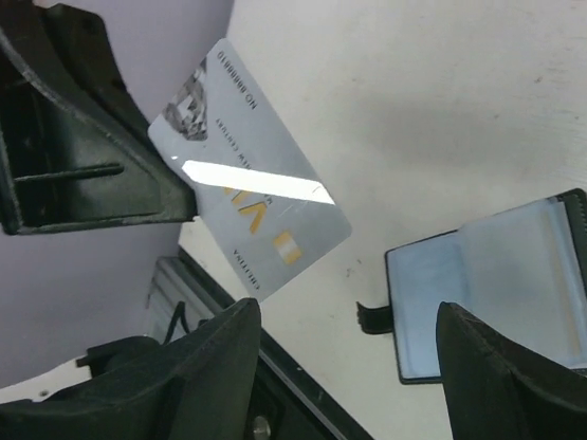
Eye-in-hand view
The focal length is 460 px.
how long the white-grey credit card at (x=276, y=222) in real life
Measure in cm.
8.4
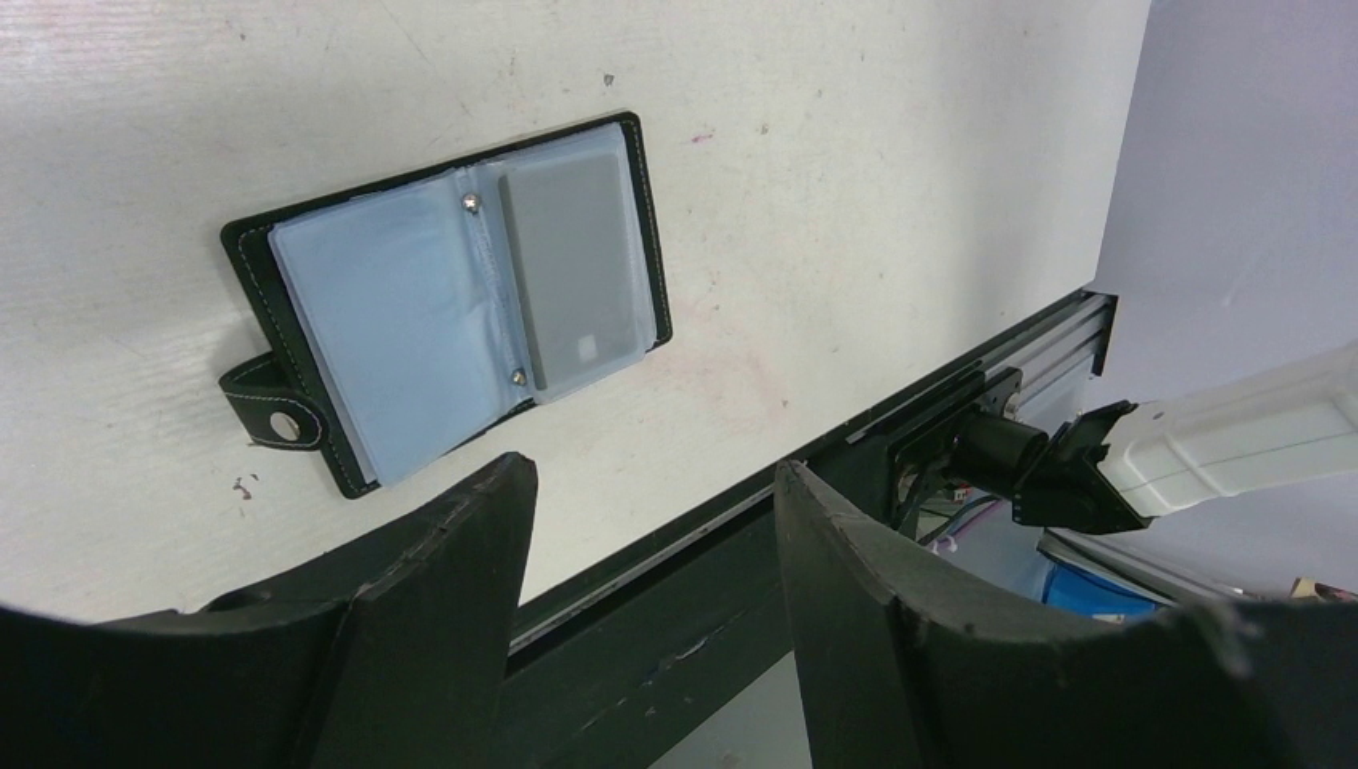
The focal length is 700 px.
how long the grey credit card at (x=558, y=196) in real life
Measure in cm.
8.5
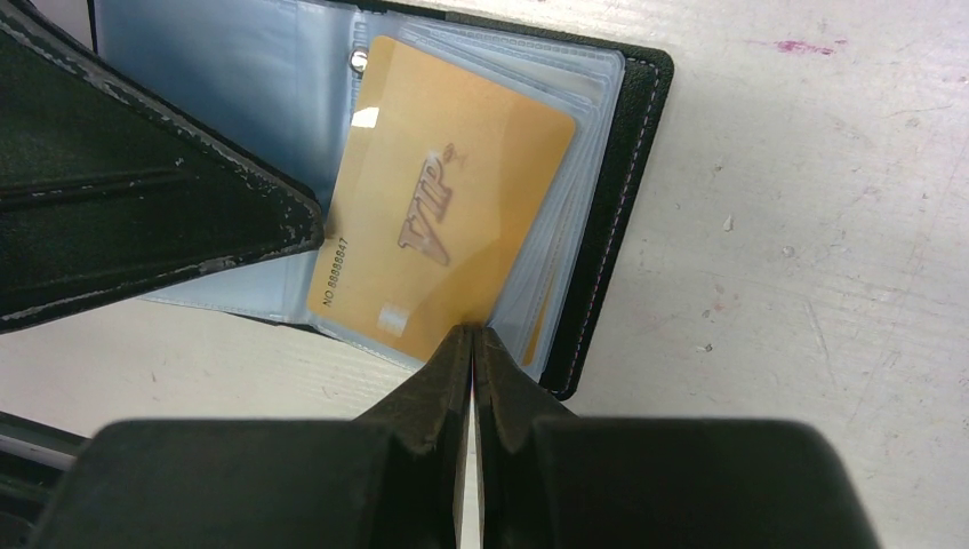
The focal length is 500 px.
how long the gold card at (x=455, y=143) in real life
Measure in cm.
8.3
